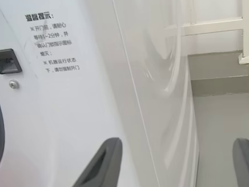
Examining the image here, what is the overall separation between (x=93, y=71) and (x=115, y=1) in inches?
2.75

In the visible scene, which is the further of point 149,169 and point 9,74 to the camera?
point 149,169

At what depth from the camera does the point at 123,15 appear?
276 millimetres

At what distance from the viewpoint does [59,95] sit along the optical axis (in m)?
0.253

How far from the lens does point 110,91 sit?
0.240 metres

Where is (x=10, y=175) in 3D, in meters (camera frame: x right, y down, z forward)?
(-0.142, 0.103, 0.363)

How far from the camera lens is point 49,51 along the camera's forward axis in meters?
0.235

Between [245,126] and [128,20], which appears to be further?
[245,126]

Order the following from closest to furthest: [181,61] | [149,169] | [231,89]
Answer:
[149,169] → [181,61] → [231,89]

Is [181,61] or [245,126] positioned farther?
[245,126]

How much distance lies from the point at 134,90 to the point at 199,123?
71.8cm

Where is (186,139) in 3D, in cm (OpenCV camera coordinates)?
(13.4, 10.0, 59.8)

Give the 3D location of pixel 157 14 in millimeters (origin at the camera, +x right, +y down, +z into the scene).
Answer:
(49, -114, 417)

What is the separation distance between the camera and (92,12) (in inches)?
8.68

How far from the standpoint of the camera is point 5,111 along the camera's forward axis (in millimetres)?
311

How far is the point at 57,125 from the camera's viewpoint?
10.68 inches

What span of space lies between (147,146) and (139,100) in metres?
0.057

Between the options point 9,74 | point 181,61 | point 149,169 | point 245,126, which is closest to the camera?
point 9,74

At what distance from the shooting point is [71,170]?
29.6 cm

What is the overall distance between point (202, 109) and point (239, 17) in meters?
0.422

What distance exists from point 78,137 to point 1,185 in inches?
6.89

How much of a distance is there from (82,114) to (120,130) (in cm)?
3.6

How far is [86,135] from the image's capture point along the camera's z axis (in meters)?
0.267
